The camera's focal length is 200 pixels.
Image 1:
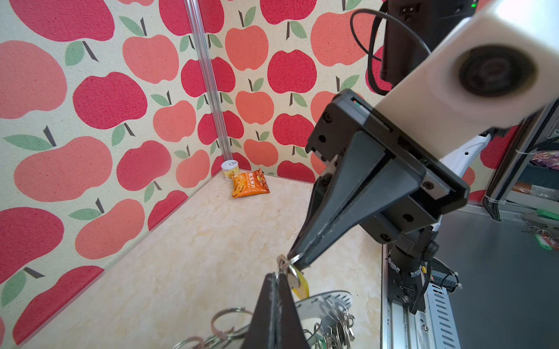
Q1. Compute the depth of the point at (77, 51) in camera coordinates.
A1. 49.1cm from the camera.

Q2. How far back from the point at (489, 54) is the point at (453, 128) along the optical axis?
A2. My estimate is 3.8cm.

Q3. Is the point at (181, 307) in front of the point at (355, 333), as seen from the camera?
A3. no

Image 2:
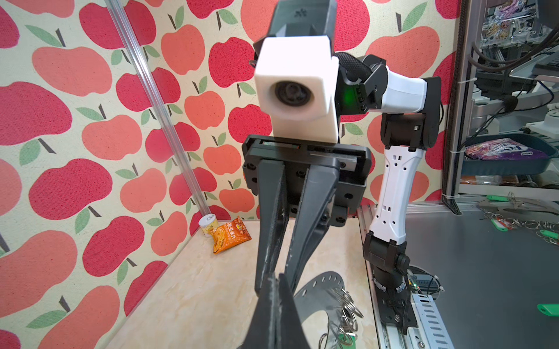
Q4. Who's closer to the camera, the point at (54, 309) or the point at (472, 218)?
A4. The point at (54, 309) is in front.

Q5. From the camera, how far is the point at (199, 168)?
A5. Approximately 92.8cm.

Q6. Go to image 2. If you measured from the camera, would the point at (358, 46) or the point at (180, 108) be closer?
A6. Looks like the point at (358, 46).

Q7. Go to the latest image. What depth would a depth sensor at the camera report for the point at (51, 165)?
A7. About 52.5cm.

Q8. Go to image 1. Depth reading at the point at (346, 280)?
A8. Close to 48.1cm.

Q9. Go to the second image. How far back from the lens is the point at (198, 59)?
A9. 70.8cm or so.

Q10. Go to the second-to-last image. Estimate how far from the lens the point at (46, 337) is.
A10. Looks like 44.2cm.

